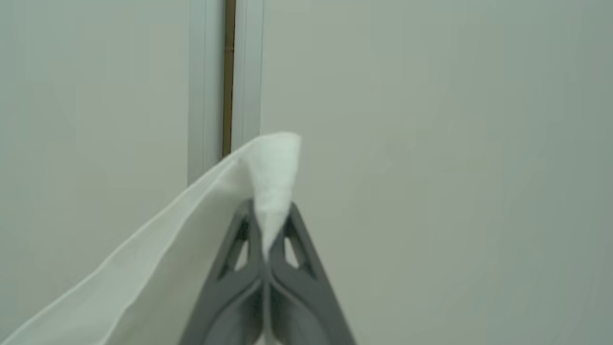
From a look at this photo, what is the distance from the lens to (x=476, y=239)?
1.479ft

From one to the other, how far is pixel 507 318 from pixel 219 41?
0.393 m

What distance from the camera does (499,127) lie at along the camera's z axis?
440 mm

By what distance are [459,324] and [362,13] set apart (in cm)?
31.4

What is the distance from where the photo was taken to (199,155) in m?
0.485

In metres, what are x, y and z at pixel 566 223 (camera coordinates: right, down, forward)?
(0.237, 0.047, 0.442)

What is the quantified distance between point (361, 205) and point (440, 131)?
4.01 inches

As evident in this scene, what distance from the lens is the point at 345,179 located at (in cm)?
45.4

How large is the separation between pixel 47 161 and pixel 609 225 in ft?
1.882

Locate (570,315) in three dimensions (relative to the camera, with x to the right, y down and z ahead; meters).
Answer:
(0.245, 0.134, 0.448)

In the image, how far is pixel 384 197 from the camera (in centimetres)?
45.5

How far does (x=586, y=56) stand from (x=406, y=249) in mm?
234

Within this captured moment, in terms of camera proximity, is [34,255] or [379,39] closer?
[379,39]

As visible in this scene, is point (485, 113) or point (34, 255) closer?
point (485, 113)

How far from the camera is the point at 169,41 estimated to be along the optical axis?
467 mm

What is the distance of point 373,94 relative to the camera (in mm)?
448

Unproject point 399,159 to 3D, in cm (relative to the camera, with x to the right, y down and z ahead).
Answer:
(8.9, -1.3, 45.2)

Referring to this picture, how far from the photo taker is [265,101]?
0.459 m

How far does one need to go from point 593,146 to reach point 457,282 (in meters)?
0.172

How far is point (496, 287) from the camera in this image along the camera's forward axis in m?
0.453
